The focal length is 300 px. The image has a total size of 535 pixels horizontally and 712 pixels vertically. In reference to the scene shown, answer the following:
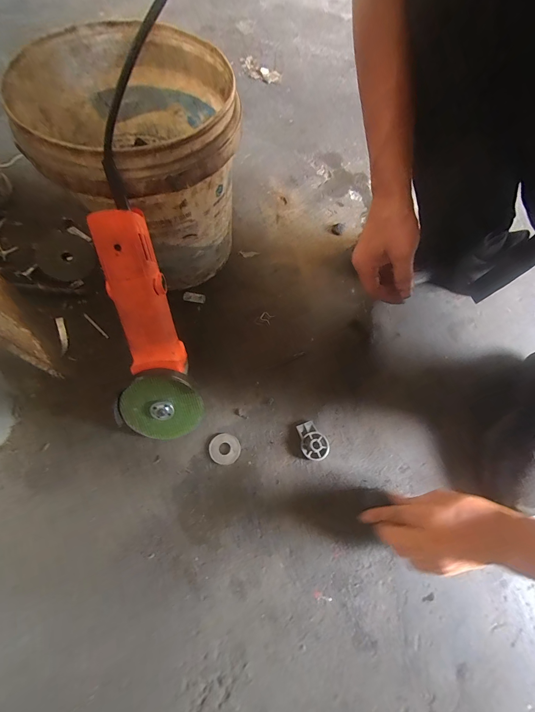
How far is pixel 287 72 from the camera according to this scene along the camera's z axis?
835mm

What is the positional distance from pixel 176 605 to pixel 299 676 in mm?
161

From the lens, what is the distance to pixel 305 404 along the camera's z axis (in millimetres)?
465

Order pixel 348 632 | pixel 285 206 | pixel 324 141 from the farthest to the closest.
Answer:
pixel 324 141 > pixel 285 206 > pixel 348 632

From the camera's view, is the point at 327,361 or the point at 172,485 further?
the point at 327,361

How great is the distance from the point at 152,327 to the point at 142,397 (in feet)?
0.300

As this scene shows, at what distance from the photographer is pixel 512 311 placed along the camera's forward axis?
1.826 feet

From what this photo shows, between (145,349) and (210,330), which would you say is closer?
(145,349)

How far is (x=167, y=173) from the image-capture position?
1.065 feet

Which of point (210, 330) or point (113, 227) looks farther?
point (210, 330)

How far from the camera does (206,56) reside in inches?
15.56

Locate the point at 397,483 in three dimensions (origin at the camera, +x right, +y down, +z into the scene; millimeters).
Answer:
(182, 179, 428)

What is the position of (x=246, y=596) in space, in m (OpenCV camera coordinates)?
(-0.026, 0.295, 0.374)

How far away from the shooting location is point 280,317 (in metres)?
0.534

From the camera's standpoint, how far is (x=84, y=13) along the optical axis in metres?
0.870

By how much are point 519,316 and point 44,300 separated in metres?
0.824

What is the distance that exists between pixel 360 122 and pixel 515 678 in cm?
104.3

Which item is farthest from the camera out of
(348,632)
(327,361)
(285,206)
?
(285,206)

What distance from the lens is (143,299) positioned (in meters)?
0.353

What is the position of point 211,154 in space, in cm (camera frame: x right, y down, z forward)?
(-6.3, -22.7, 34.2)

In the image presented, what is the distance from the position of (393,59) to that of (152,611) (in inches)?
25.54

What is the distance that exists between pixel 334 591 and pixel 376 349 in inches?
13.71

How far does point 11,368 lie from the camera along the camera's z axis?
43.0 cm
